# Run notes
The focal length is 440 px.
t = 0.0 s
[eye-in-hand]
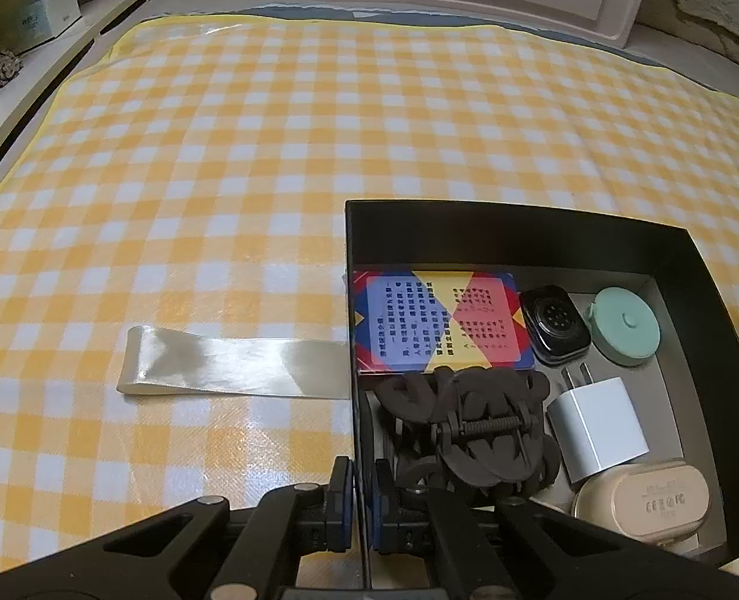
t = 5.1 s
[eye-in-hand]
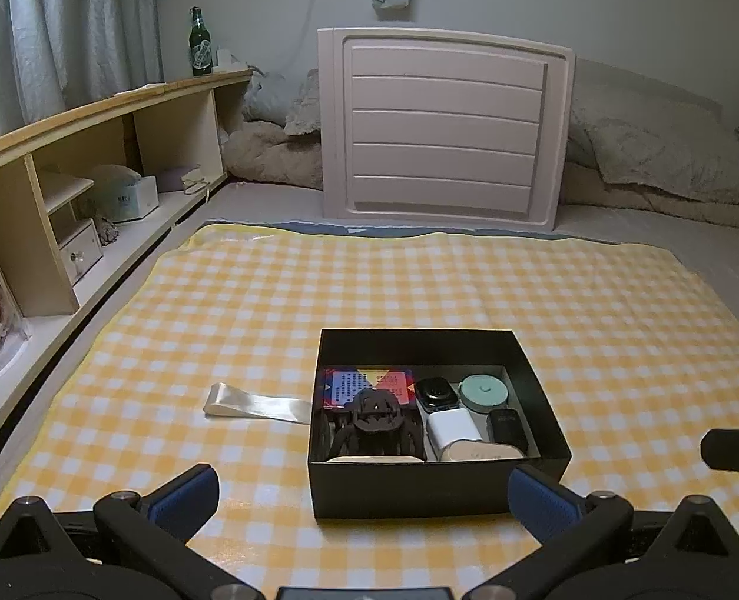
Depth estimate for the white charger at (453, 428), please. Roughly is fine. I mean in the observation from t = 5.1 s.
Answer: 37 cm
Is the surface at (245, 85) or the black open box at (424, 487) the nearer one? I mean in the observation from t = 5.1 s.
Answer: The black open box at (424, 487)
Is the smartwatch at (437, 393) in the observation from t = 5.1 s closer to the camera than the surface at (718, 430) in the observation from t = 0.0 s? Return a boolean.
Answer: False
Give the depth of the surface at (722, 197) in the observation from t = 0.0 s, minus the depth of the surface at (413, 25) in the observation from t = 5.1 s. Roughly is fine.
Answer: -88 cm
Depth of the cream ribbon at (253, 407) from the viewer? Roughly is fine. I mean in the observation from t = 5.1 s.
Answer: 41 cm
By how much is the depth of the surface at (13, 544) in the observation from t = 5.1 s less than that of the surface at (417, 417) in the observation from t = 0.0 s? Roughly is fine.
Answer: 10 cm
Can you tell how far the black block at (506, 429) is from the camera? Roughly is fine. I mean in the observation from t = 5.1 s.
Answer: 38 cm
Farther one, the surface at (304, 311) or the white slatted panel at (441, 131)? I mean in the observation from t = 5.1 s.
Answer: The white slatted panel at (441, 131)
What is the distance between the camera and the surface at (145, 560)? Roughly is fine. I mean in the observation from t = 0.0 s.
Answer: 6 cm
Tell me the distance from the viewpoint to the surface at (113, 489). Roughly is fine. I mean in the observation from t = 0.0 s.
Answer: 17 cm
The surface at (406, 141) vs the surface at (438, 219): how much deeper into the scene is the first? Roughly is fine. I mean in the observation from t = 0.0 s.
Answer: 12 cm
